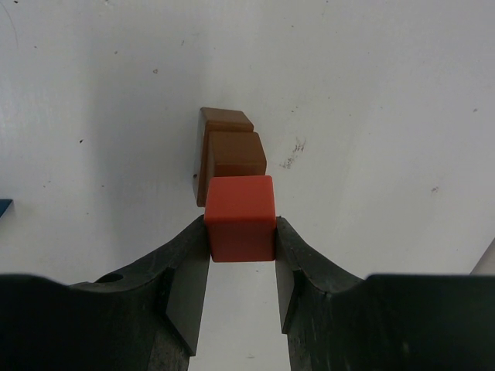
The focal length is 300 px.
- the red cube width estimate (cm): 3.0
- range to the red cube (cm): 12.6
